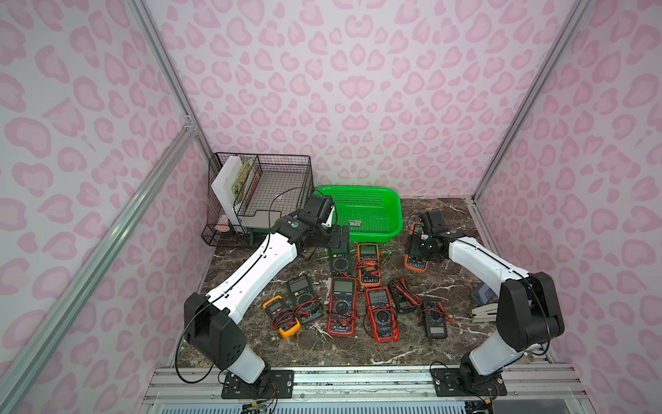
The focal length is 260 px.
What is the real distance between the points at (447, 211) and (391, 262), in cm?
39.9
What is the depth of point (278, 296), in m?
0.895
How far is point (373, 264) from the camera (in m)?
0.958
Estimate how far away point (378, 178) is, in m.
1.187
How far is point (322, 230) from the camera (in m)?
0.656
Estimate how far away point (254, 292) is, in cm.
48.0
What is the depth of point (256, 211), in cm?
91.2
